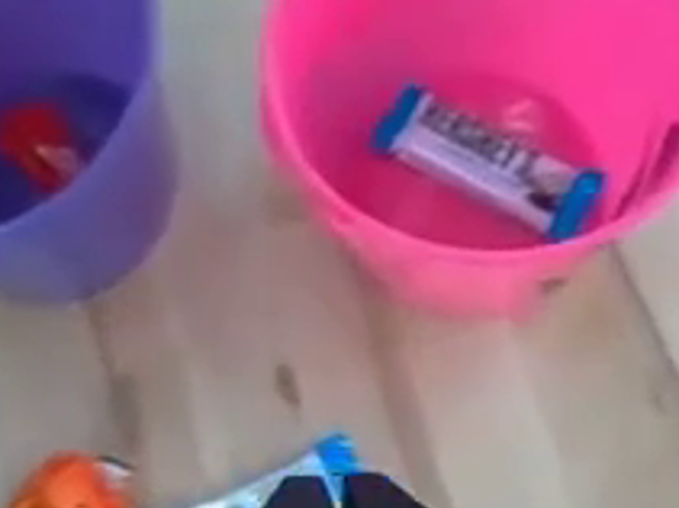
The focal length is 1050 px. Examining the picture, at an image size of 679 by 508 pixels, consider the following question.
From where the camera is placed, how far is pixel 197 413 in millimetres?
418

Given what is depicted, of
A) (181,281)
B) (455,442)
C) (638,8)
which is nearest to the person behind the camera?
(638,8)

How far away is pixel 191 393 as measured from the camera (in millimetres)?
421

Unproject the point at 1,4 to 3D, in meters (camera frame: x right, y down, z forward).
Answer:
(-0.138, -0.101, 0.427)

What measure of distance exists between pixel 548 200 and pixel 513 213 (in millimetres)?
15

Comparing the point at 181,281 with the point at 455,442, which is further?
the point at 181,281

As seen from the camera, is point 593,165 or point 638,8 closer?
point 638,8

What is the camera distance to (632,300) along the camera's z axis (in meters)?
0.43

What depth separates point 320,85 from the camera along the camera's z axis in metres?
0.40

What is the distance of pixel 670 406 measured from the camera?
1.345ft

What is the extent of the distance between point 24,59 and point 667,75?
0.26 m

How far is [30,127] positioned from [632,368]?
0.27m

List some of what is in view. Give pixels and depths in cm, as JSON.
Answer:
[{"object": "red candy", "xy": [37, 136], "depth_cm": 44.3}, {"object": "blue-and-white bar", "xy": [497, 149], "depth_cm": 43.9}]

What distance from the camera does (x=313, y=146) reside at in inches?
16.00

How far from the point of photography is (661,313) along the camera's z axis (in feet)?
1.39

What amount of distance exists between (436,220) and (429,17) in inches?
3.15

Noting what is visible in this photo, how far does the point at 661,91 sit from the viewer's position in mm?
383

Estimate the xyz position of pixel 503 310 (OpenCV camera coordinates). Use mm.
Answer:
(63, 23, 417)
